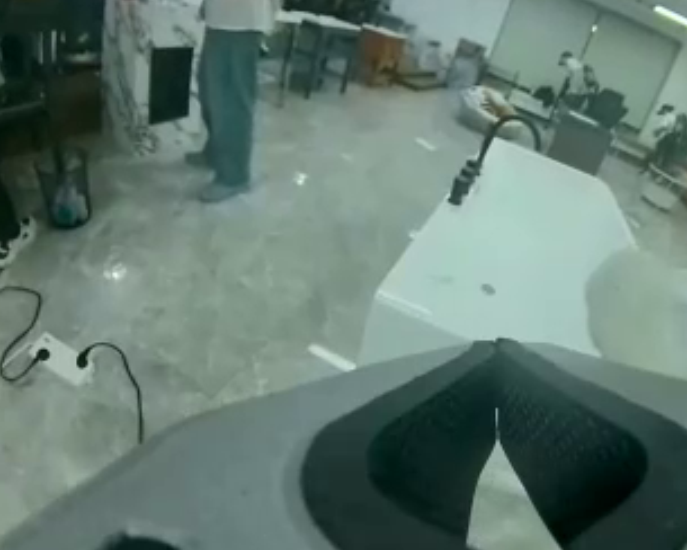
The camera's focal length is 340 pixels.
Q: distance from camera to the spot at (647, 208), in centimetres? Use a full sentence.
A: In camera coordinates, the spot at (647, 208) has a depth of 277.0 centimetres.
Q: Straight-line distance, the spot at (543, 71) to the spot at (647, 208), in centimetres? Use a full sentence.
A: A straight line from the spot at (543, 71) to the spot at (647, 208) would be 289.7 centimetres long.
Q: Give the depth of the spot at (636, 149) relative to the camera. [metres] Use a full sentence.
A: The estimated depth of the spot at (636, 149) from the camera is 3.684 metres.
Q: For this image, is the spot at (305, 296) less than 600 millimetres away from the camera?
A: No
